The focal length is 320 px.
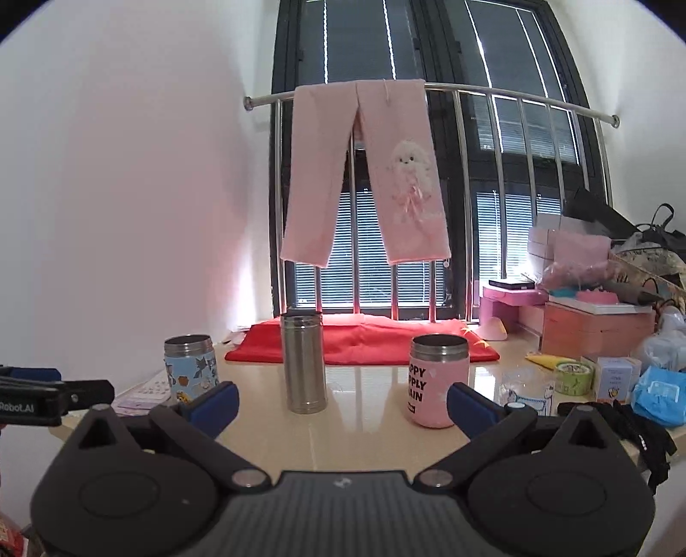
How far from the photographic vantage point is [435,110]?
1010 millimetres

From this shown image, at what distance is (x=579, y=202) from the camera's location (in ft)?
2.545

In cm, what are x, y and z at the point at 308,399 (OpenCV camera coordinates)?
(-5.6, 13.8, 46.2)

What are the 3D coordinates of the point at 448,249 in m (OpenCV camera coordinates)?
(0.319, -0.181, 0.951)

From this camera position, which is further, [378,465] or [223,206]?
[223,206]

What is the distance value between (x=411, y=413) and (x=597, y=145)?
4.659ft

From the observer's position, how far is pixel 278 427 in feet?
1.373

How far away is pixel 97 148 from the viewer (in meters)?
0.399

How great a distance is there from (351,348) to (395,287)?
0.367 meters

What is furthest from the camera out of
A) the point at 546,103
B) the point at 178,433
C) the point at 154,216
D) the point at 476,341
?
the point at 546,103

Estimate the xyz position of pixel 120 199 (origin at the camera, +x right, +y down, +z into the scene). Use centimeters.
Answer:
(-44.7, -21.2, 48.9)

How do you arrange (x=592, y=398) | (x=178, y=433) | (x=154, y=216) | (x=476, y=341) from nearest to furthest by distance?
(x=178, y=433) < (x=592, y=398) < (x=154, y=216) < (x=476, y=341)

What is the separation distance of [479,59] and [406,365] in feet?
4.453

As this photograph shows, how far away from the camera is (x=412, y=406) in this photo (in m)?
0.407

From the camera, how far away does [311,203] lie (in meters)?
0.983

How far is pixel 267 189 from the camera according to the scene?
116.5 centimetres

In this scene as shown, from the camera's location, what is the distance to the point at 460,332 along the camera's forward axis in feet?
2.917

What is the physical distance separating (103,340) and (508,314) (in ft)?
3.411

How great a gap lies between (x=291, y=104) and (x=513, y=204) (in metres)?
0.920

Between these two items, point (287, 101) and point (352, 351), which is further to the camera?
point (287, 101)

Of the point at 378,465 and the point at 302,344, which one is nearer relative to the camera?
the point at 378,465

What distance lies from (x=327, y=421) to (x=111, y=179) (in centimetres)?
59.0

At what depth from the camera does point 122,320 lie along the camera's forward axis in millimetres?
518
